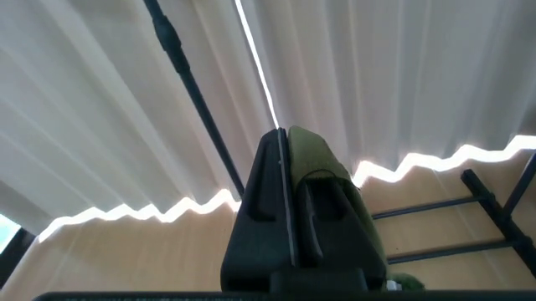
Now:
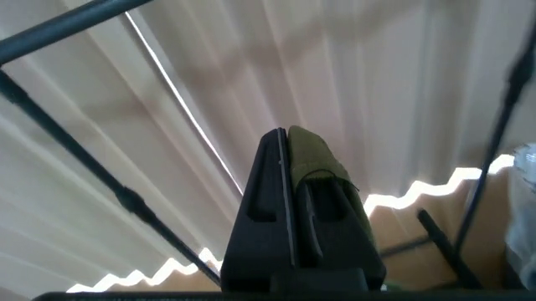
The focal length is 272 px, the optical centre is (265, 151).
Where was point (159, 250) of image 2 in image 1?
[177, 183]
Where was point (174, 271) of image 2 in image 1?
[188, 210]
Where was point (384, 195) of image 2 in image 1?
[426, 155]
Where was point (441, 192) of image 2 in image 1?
[494, 159]
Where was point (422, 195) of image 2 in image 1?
[469, 160]
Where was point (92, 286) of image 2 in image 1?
[106, 211]
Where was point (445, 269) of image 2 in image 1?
[492, 232]
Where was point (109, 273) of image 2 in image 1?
[123, 203]
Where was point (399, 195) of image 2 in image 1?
[444, 156]
